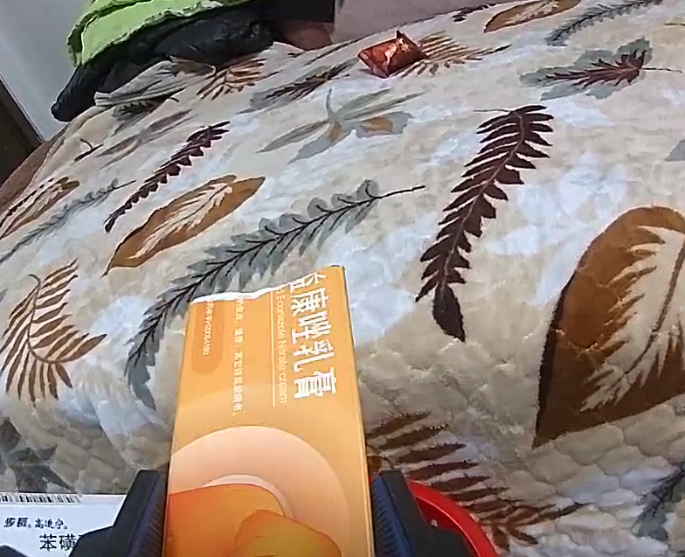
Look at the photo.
**Along the viewing direction, how far away is pixel (653, 205) (m)? Format: JSON**
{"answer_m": 0.274}

**Where in the image can you see the orange box? Format: JSON**
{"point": [265, 489]}

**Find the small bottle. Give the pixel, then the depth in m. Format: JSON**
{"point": null, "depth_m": null}

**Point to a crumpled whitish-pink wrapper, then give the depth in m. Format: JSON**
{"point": null, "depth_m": null}

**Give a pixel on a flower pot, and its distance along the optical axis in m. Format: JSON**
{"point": null, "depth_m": null}

